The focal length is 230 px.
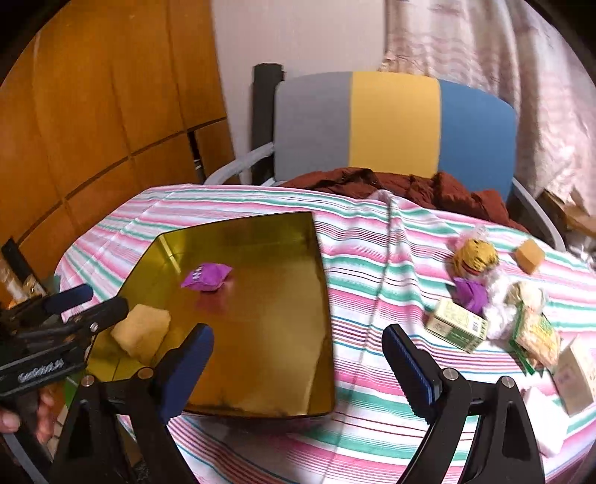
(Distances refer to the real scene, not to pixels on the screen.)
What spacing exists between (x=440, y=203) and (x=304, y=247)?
500mm

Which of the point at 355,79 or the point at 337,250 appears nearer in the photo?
the point at 337,250

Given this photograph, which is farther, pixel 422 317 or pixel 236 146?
pixel 236 146

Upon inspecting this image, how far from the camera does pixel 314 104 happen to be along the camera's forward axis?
0.837m

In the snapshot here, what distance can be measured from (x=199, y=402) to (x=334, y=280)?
21.8 centimetres

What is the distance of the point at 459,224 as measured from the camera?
363 millimetres

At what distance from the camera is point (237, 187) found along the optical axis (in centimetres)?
58.6

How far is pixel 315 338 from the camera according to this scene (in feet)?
0.768

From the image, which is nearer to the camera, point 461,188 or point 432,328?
point 432,328

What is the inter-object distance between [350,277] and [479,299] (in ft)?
0.579

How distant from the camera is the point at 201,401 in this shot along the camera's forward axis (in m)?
0.185

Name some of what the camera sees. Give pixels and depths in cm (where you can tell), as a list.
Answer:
- gold tin (320, 298)
- desk (372, 238): 35.2 cm
- brown garment (409, 185): 73.6 cm

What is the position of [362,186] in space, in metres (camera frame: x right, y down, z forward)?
(0.200, -0.226, 0.654)

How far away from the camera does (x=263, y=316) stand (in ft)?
0.866

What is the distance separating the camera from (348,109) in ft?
2.570

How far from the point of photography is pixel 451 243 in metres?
0.328

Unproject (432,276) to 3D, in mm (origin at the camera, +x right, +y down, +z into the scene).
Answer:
(191, 22, 283)

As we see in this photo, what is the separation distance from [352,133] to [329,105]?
16.2cm
